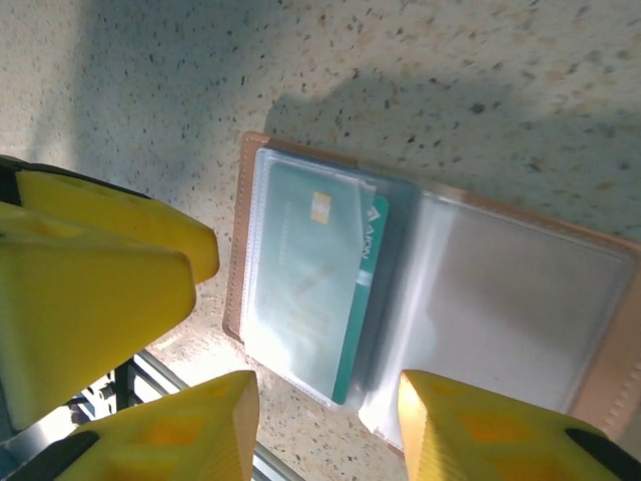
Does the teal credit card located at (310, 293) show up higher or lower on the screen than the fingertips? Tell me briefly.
The teal credit card located at (310, 293) is higher in the shot.
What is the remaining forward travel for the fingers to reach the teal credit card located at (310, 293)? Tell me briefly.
About 2.4 inches.
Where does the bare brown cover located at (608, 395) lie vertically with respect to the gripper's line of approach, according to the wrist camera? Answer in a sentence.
Go 0.3 inches down.
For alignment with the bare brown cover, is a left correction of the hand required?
no
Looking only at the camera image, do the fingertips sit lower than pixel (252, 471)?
No.
